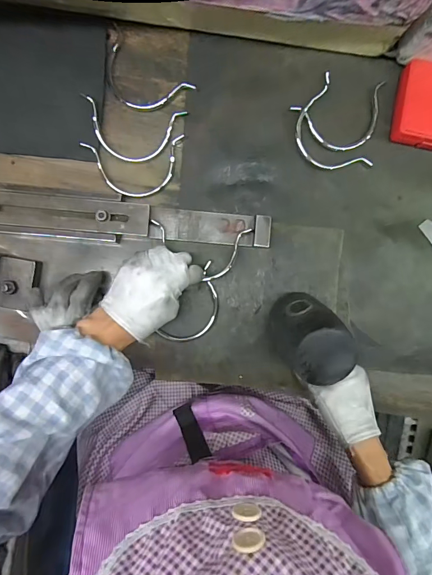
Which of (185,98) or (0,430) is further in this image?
(185,98)

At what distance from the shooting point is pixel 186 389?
58.5cm

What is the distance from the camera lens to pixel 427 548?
33.3 cm

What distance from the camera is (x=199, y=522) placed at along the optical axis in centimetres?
24.7

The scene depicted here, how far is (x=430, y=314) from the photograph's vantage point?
479 millimetres

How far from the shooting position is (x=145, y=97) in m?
0.461

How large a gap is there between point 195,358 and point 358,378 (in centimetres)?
20.0

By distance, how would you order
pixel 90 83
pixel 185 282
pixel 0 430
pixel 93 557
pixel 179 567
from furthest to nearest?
1. pixel 90 83
2. pixel 185 282
3. pixel 0 430
4. pixel 93 557
5. pixel 179 567

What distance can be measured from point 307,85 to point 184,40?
6.66 inches

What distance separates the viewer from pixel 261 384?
0.476 meters

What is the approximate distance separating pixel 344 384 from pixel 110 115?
43.4cm

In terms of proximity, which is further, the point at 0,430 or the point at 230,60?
the point at 230,60

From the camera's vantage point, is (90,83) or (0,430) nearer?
(0,430)

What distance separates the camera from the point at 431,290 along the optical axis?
47.8 cm

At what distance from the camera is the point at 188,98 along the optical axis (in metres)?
0.460

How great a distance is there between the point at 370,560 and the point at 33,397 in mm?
308

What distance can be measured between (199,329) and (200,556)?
26.6 centimetres

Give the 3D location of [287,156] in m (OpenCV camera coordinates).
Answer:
(0.093, -0.172, 0.467)

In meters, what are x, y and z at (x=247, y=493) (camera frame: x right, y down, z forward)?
(0.024, 0.157, 0.273)

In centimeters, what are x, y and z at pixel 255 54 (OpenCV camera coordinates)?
(5.2, -30.9, 47.4)

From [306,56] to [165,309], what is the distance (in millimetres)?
378

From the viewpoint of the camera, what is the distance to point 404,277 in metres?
0.474

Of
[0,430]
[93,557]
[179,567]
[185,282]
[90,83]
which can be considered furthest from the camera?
[90,83]
